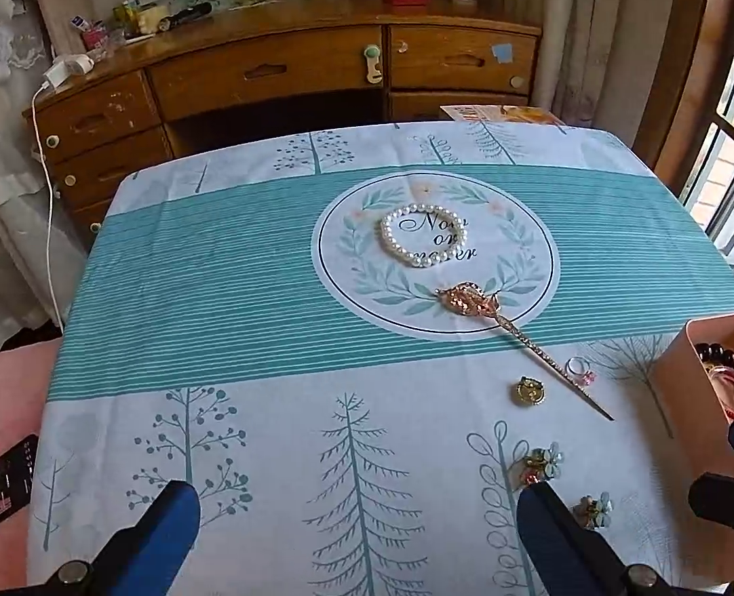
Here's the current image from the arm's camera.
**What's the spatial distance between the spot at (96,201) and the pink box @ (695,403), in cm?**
around 120.4 centimetres

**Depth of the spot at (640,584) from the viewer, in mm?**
around 56 millimetres

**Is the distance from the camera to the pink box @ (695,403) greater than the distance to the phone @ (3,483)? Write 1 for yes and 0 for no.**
0

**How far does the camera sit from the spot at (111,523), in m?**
around 0.194 metres

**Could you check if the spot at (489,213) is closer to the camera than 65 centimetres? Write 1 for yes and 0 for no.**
1

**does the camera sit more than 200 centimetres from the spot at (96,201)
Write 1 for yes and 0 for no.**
0

